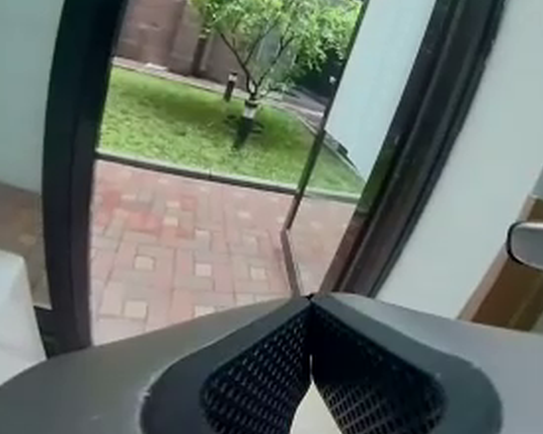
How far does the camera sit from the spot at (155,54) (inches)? Close to 231in.
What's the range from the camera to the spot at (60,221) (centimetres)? 60cm or so.
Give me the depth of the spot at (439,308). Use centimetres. About 79cm from the camera.
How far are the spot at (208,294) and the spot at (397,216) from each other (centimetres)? It's about 95cm.
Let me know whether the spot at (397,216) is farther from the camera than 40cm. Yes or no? Yes.
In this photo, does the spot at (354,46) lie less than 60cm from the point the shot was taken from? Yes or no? No.
